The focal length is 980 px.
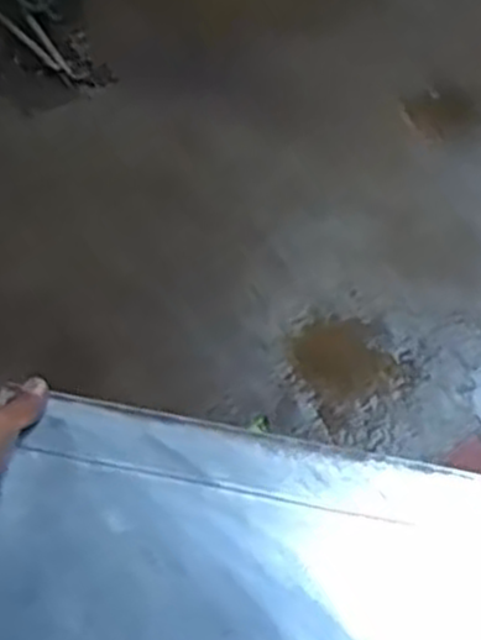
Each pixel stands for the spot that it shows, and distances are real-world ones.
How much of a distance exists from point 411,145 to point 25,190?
2.689 ft

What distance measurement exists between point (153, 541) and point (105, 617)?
60 millimetres

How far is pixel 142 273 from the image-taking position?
2.240m

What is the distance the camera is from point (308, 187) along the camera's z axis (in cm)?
209.7

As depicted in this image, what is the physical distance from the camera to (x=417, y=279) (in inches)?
74.24

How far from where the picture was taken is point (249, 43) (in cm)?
218.4

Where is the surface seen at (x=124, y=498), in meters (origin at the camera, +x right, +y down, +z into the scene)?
(-0.082, 0.126, 0.695)

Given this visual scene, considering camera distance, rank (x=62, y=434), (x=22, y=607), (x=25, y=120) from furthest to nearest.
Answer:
(x=25, y=120) > (x=62, y=434) > (x=22, y=607)

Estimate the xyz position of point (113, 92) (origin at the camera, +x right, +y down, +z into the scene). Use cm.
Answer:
(-26.8, -48.2, 209.6)

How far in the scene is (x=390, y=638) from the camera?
650mm

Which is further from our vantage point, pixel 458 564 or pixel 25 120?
pixel 25 120

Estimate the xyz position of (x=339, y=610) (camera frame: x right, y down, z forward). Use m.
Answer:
(0.067, 0.195, 0.654)

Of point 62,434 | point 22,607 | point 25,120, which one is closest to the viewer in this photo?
point 22,607

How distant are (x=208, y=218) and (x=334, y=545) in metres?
1.544

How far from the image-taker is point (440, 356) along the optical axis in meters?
1.786

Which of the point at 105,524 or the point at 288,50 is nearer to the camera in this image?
the point at 105,524

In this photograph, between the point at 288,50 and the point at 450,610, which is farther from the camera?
the point at 288,50

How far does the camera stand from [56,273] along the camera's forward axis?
7.230ft

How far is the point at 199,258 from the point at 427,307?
0.593 m

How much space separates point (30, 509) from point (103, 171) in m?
1.477

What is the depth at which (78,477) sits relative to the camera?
70.7 cm

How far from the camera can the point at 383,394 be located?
176.3cm

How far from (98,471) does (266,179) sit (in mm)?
1458
